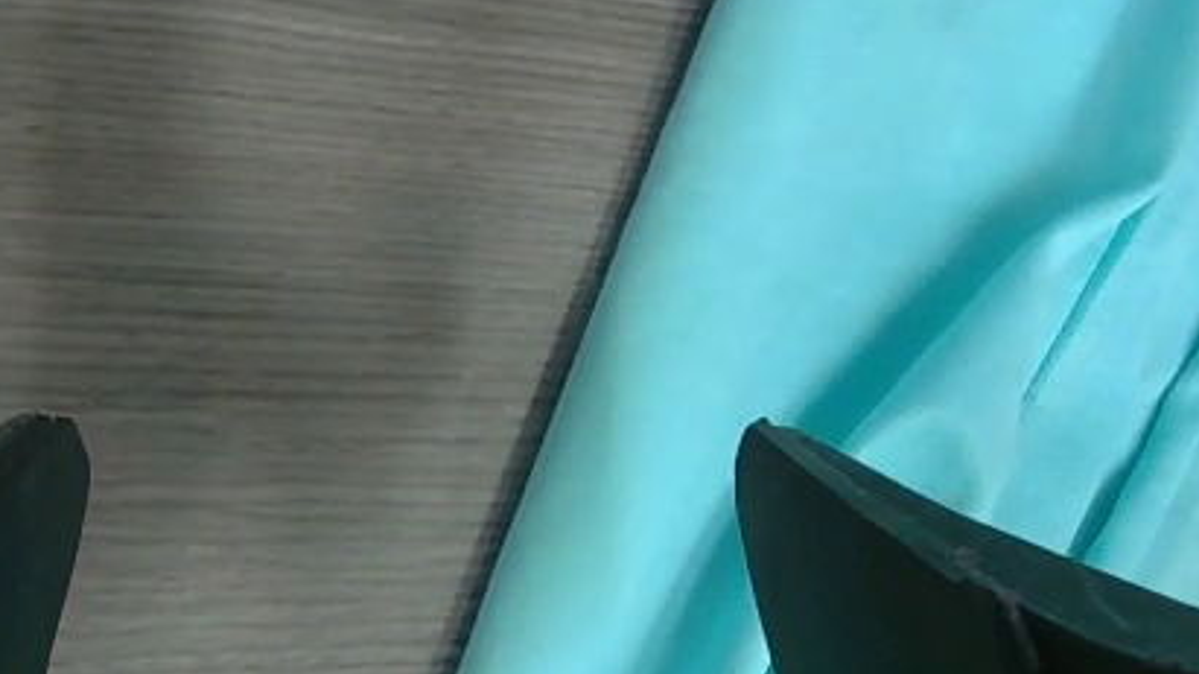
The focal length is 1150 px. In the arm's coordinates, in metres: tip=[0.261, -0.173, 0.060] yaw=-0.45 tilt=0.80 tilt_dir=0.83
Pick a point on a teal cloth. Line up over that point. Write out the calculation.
Teal cloth: at (999, 217)
Spot straight below the gripper: (332, 396)
Offset right in the image ~ 0.127 m
Offset up in the image ~ 0.028 m
Image right, in the arm's axes = (cos(yaw), sin(yaw)) = (cos(-0.45), sin(-0.45)) = (0.900, -0.435)
Image up, in the arm's axes = (-sin(yaw), cos(yaw)) = (0.435, 0.900)
Move = offset right * image right + offset up * image up = 0.127 * (0.900, -0.435) + 0.028 * (0.435, 0.900) = (0.126, -0.030) m
Target = tip + move = (0.261, -0.173) + (0.126, -0.030) = (0.387, -0.203) m
Distance to move = sqrt(0.126**2 + (-0.030)**2) = 0.130 m
Already lined up (within 0.02 m)? 0.130 >= 0.02, so no
